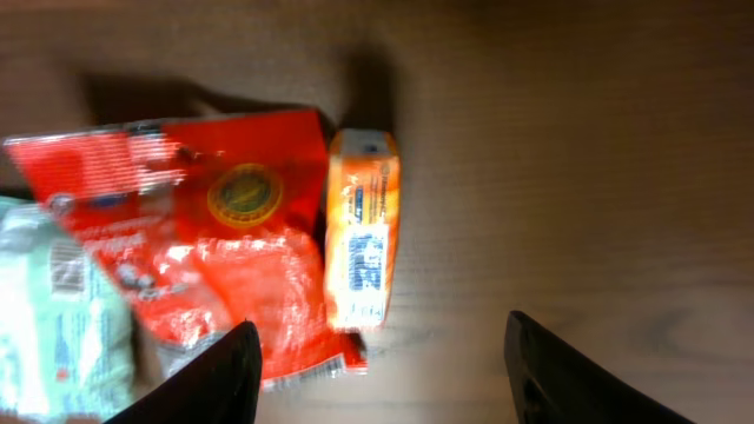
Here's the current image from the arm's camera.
sideways and vertical correction to aim the gripper at the package at column 365, row 164? Answer: left 3 mm; up 30 mm
left/right distance from the fingertips to the barcode at column 66, row 253 Answer: left 142 mm
find the forward offset of the barcode at column 66, row 253 from the fingertips along the gripper's pointing direction Answer: 78 mm
tcp to the package at column 365, row 164 along the approach axis, how far Answer: 57 mm
